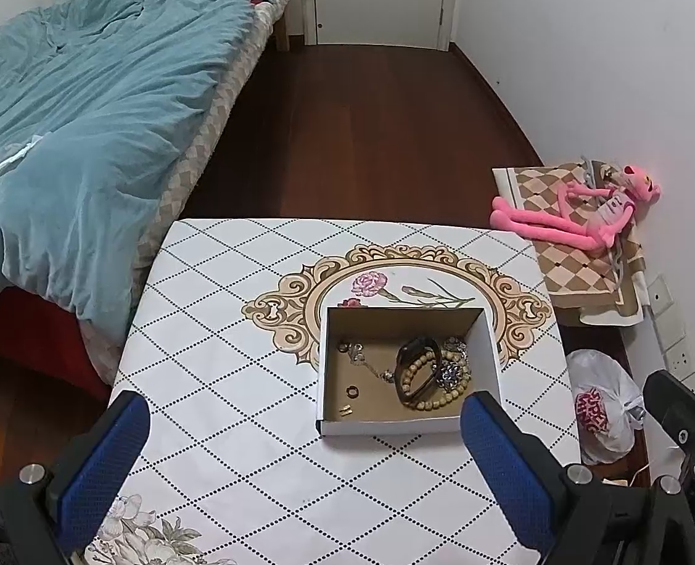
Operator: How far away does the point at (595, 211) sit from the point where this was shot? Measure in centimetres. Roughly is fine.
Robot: 84
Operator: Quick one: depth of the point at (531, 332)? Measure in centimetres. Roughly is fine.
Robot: 46
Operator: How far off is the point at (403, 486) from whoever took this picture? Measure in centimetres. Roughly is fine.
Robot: 35
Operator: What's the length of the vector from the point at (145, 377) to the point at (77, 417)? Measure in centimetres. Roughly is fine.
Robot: 61
